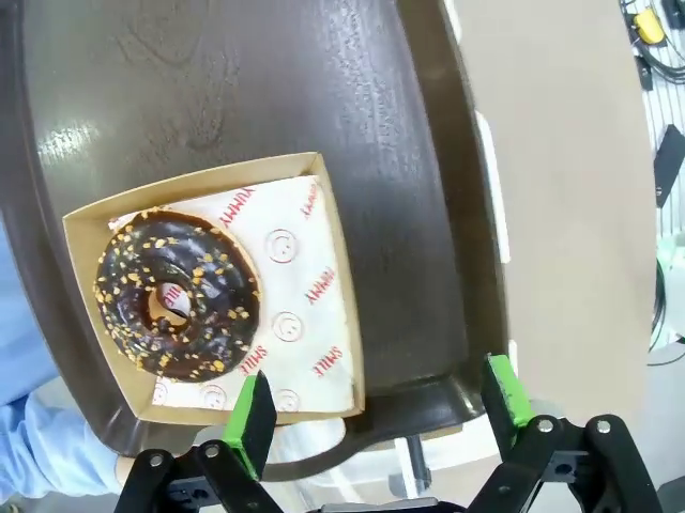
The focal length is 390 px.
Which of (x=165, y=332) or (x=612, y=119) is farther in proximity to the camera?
(x=612, y=119)

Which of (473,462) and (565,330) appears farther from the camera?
(473,462)

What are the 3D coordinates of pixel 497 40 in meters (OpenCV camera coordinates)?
(0.170, -0.243, 0.352)

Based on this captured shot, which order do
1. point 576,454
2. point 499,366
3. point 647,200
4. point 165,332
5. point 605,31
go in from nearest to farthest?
point 576,454 < point 499,366 < point 165,332 < point 605,31 < point 647,200

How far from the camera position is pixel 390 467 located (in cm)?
48.1

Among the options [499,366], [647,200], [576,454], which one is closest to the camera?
[576,454]

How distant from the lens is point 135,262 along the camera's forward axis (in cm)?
16.5

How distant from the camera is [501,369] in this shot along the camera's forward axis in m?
0.13

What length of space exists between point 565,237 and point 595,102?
0.17m

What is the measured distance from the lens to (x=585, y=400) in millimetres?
474

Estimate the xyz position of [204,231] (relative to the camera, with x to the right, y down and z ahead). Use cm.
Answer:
(-6.0, -1.3, 16.3)

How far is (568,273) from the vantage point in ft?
1.38

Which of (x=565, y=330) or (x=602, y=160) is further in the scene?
(x=565, y=330)

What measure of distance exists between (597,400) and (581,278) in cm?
21.6

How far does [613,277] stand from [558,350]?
123 mm

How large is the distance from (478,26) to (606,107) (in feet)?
0.60

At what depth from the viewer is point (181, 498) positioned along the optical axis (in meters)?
0.09

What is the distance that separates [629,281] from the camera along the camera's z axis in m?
0.42

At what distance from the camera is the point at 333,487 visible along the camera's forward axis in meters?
0.51

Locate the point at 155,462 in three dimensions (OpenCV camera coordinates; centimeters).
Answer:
(-5.2, 5.6, 9.0)

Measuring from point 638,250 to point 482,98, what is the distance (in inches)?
11.63

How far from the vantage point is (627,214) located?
399 mm

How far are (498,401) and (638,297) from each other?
47.0cm
